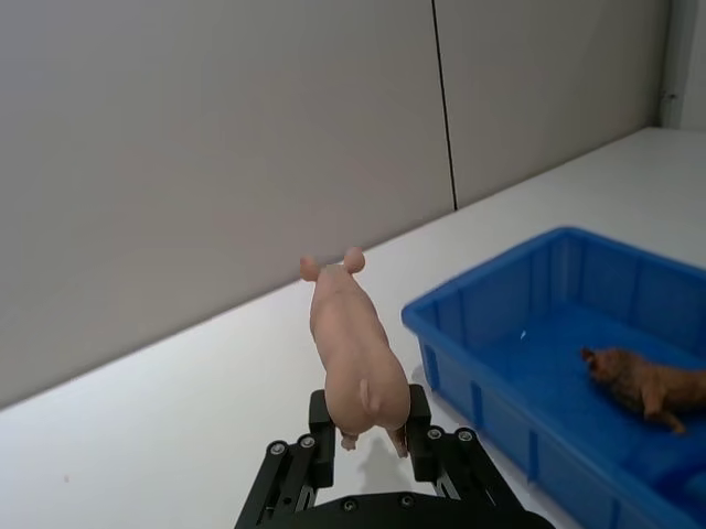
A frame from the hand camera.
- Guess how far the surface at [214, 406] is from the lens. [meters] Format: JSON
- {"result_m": 0.364}
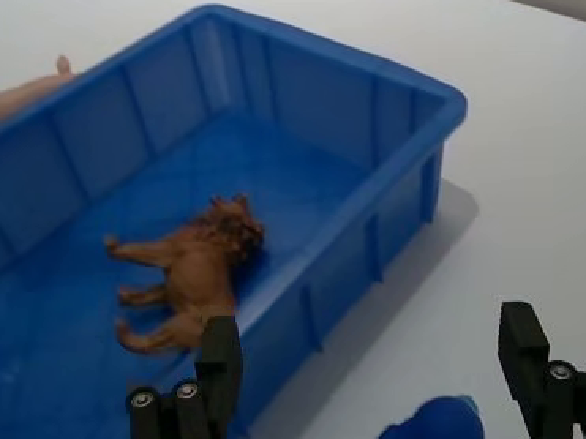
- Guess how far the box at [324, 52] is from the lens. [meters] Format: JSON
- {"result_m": 0.327}
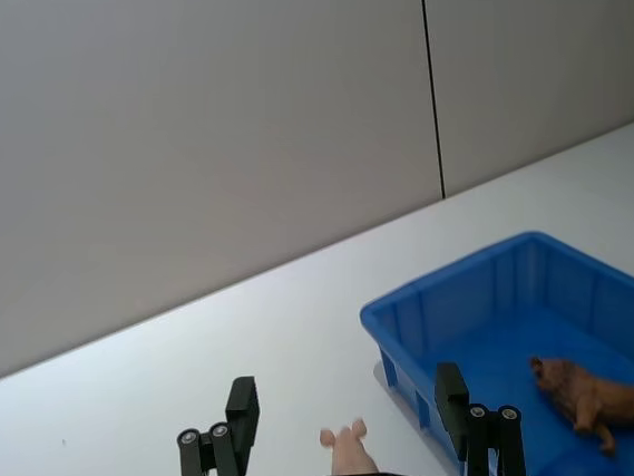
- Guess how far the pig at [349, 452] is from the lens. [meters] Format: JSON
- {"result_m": 0.262}
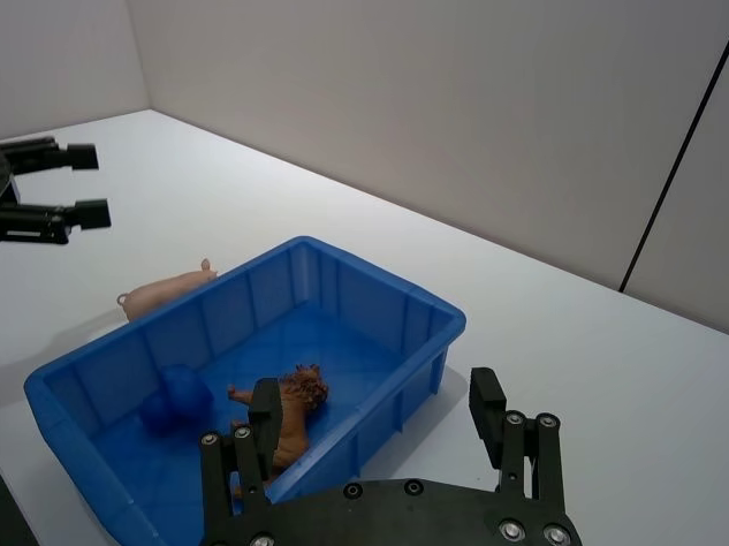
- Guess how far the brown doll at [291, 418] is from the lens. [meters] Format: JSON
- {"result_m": 0.311}
